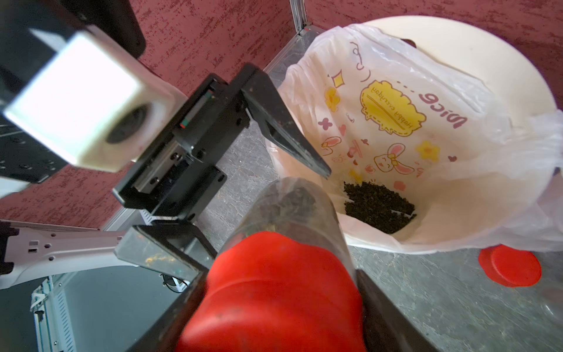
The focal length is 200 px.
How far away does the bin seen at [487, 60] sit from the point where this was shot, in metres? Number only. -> 0.213
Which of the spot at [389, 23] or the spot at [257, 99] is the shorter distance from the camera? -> spot at [257, 99]
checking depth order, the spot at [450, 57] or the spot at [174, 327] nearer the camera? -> spot at [174, 327]
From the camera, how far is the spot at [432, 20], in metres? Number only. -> 0.230
